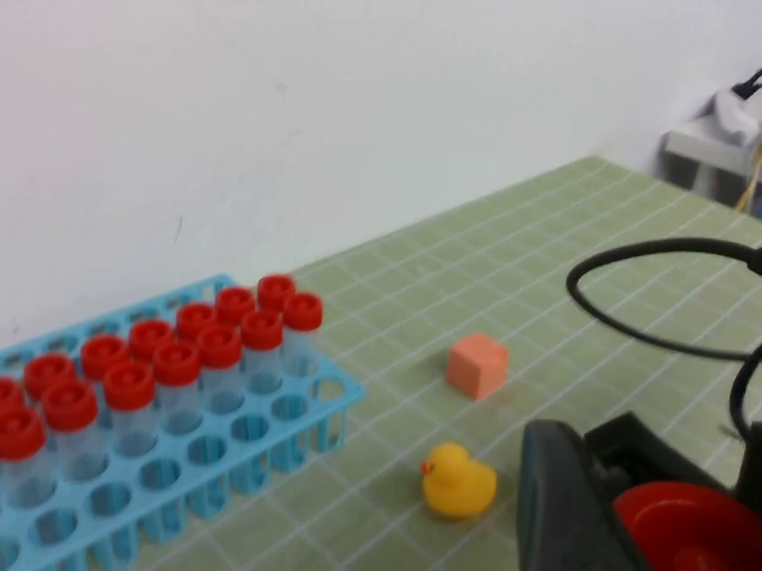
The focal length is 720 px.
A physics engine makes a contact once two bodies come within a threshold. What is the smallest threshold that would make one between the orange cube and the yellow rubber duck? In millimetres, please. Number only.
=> 103
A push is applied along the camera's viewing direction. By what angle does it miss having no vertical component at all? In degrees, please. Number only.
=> 31
